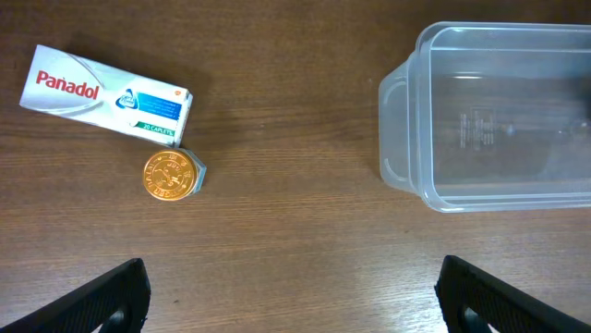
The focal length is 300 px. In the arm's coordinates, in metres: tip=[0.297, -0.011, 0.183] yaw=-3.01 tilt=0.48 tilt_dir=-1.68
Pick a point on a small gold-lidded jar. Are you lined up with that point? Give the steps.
Small gold-lidded jar: pixel (173, 175)
Going straight down, the gripper lands at: (270, 204)
Offset right in the picture ≈ -0.075 m
Offset up in the picture ≈ 0.028 m
Picture right, in the arm's axes = (cos(yaw), sin(yaw)) = (cos(-3.01), sin(-3.01)) = (-0.991, -0.131)
Picture up, in the arm's axes = (-sin(yaw), cos(yaw)) = (0.131, -0.991)
Move = offset right · picture right + offset up · picture up = -0.075 · (-0.991, -0.131) + 0.028 · (0.131, -0.991) = (0.078, -0.018) m
Target = tip + move = (0.297, -0.011) + (0.078, -0.018) = (0.375, -0.029) m
Distance to move = √(0.078² + (-0.018)²) = 0.080 m
Lined up (within 0.02 m)? 0.080 ≥ 0.02, so no
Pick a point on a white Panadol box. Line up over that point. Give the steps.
White Panadol box: pixel (80, 91)
Going straight down, the gripper lands at: (270, 204)
Offset right in the picture ≈ -0.154 m
Offset up in the picture ≈ 0.095 m
Picture right, in the arm's axes = (cos(yaw), sin(yaw)) = (cos(-3.01), sin(-3.01)) = (-0.991, -0.131)
Picture up, in the arm's axes = (-sin(yaw), cos(yaw)) = (0.131, -0.991)
Move = offset right · picture right + offset up · picture up = -0.154 · (-0.991, -0.131) + 0.095 · (0.131, -0.991) = (0.165, -0.074) m
Target = tip + move = (0.297, -0.011) + (0.165, -0.074) = (0.462, -0.085) m
Distance to move = √(0.165² + (-0.074)²) = 0.181 m
Already lined up (within 0.02 m)? 0.181 ≥ 0.02, so no
